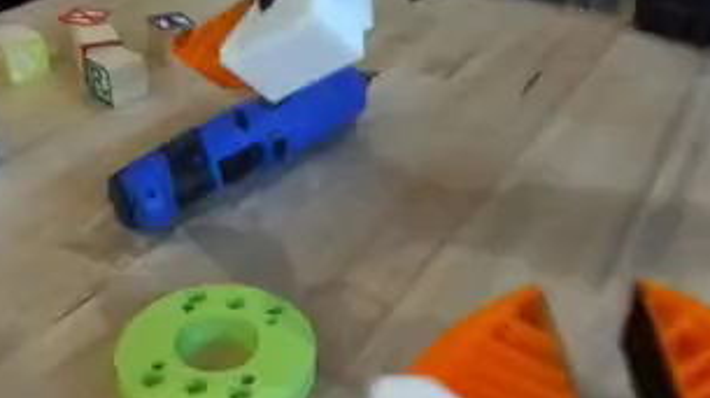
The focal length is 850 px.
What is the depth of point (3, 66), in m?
0.625
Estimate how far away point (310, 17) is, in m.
0.335
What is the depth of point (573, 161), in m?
0.579
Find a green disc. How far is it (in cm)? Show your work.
Pixel: (215, 354)
Endpoints: (115, 363), (315, 363)
Size in the image = 315 - 115 = 200 px
Physical size ~ 8.6 cm
Depth = focal length * physical size / size in the image = 850 * 8.6 / 200 = 36.5 cm
